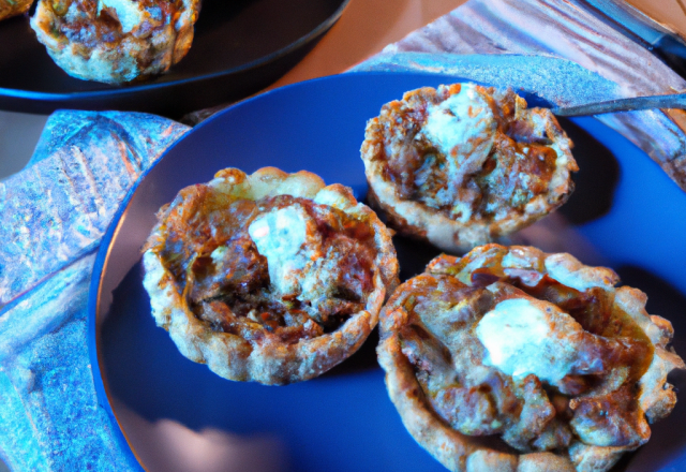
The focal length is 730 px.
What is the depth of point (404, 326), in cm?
22.1
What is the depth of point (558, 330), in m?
0.209
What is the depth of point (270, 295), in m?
0.232
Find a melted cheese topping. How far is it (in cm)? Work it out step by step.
Position in the image: (530, 339)
Edge pixels: (477, 325), (577, 351)
Size in the image = √((577 - 477)² + (351 - 325)²) = 103 px
Real size ≈ 3.0 cm
Distance = focal length × real size / size in the image = 730 × 3.0 / 103 = 21.3 cm
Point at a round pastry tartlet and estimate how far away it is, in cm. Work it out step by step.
Position in the image: (267, 275)
Edge pixels: (145, 268), (396, 277)
Size in the image = √((396 - 145)² + (277 - 268)²) = 251 px
Real size ≈ 7.9 cm
Distance = focal length × real size / size in the image = 730 × 7.9 / 251 = 23.0 cm
